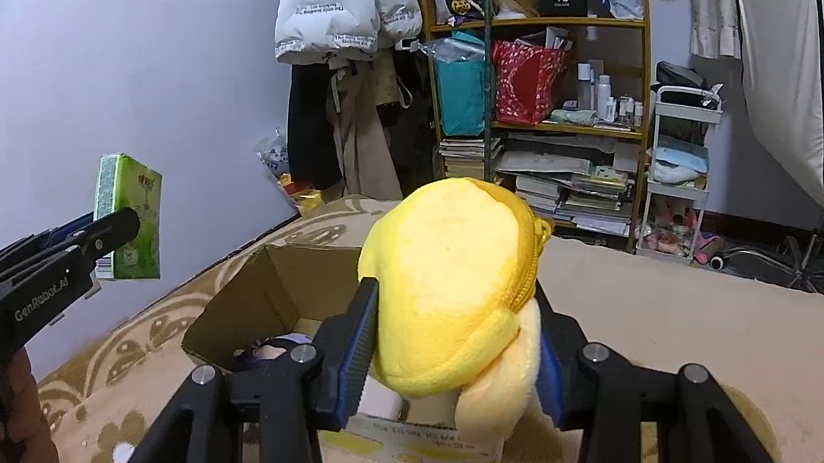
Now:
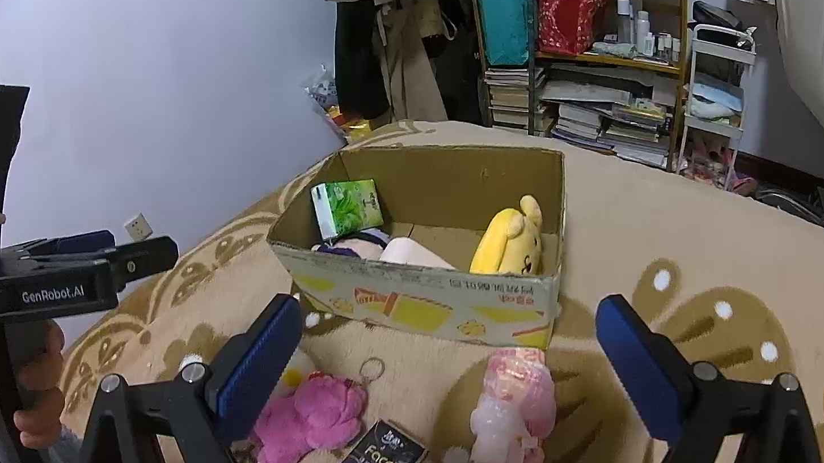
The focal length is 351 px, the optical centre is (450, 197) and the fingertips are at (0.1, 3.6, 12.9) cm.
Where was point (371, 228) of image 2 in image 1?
[302, 333]
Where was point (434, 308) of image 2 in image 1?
[363, 440]
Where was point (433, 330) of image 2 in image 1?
[367, 454]
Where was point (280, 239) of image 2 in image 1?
[195, 349]
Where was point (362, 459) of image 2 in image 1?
out of view
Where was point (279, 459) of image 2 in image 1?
out of view
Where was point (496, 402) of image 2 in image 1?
out of view
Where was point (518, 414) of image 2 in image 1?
out of view
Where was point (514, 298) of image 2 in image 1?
[450, 444]
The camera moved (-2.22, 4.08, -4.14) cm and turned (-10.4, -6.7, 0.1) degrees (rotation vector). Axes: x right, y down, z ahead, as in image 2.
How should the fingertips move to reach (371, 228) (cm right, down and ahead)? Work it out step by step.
Match in image 1: (302, 333)
Lens distortion: too large to triangulate
Depth by eye ≈ 37.0 cm
Right of the camera ≈ -8.4 cm
Down from the camera ≈ 3.4 cm
From the fingertips = (right, down, depth) − fingertips = (-8.4, 3.4, 37.0) − (0.1, 3.6, 12.9) = (-8.5, -0.2, 24.1) cm
Is that point where the fingertips would close? no
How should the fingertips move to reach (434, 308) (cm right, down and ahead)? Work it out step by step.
Match in image 1: (363, 440)
Lens distortion: too large to triangulate
Depth by eye ≈ 26.5 cm
Right of the camera ≈ -1.2 cm
Down from the camera ≈ 8.7 cm
From the fingertips = (right, down, depth) − fingertips = (-1.2, 8.7, 26.5) − (0.1, 3.6, 12.9) = (-1.3, 5.1, 13.6) cm
Is that point where the fingertips would close? no
